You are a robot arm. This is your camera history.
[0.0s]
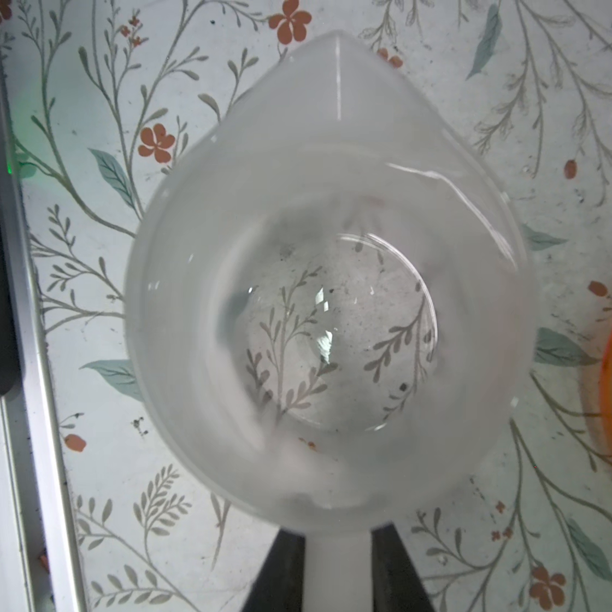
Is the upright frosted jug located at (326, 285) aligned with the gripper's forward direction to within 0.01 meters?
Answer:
nope
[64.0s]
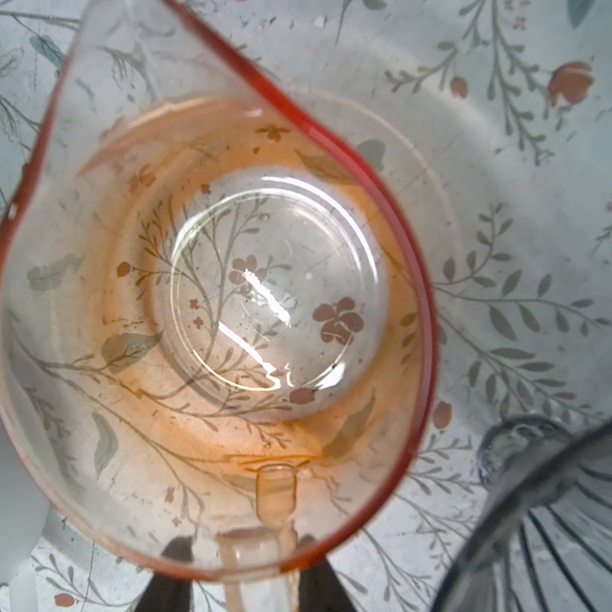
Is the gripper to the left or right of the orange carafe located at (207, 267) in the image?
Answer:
right
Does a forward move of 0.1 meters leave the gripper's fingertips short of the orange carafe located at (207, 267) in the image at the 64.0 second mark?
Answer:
nope
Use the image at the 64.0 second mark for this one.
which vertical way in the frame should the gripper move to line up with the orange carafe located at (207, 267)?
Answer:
up
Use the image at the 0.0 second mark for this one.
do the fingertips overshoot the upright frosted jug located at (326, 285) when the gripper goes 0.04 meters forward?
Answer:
nope
